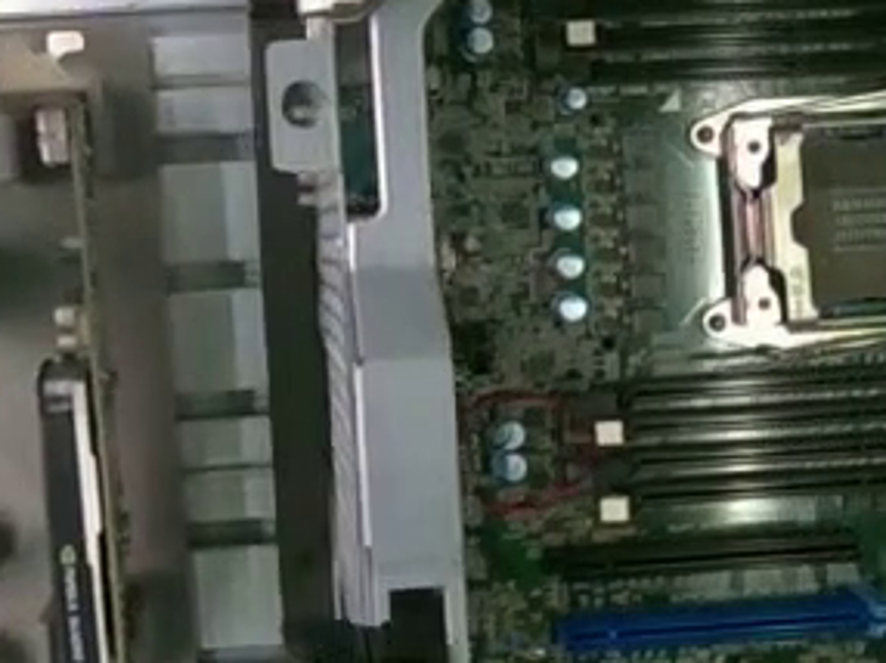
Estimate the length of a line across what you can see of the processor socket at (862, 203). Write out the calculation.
Real size ~ 7.2 cm
Edges: (856, 97), (870, 338)
Apparent size = sqrt((870 - 856)**2 + (338 - 97)**2) = 241 px
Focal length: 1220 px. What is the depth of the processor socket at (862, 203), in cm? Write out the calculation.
Distance from the camera = focal length * real size / apparent size = 1220 * 7.2 / 241 = 36.4 cm
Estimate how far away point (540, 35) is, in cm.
35.8
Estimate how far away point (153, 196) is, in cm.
37.9
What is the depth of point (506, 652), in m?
0.360
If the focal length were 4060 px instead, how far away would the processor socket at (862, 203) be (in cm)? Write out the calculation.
Distance from the camera = focal length * real size / apparent size = 4060 * 7.2 / 241 = 121.3 cm
